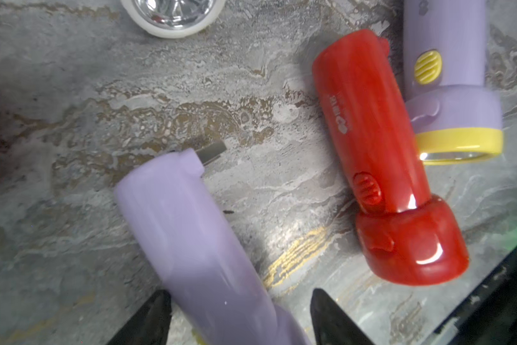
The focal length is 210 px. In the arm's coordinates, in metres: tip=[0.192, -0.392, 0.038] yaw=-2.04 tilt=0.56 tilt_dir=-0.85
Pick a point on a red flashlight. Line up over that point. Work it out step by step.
Red flashlight: at (409, 235)
Where the gripper would land: (241, 302)
Gap right in the image ~ 0.080 m
Gap up in the image ~ 0.026 m
Image right, in the arm's axes = (cos(yaw), sin(yaw)) = (cos(-2.04), sin(-2.04)) = (-0.452, -0.892)
Image up, in the arm's axes = (-sin(yaw), cos(yaw)) = (0.892, -0.452)
Move = gap right * image right + gap up * image up = 0.080 * (-0.452, -0.892) + 0.026 * (0.892, -0.452) = (-0.013, -0.083) m
New position = tip + move = (0.192, -0.392) + (-0.013, -0.083) = (0.179, -0.475) m
Length of the move = sqrt((-0.013)**2 + (-0.083)**2) = 0.084 m
Lined up to begin with (within 0.02 m)? 0.084 >= 0.02, so no
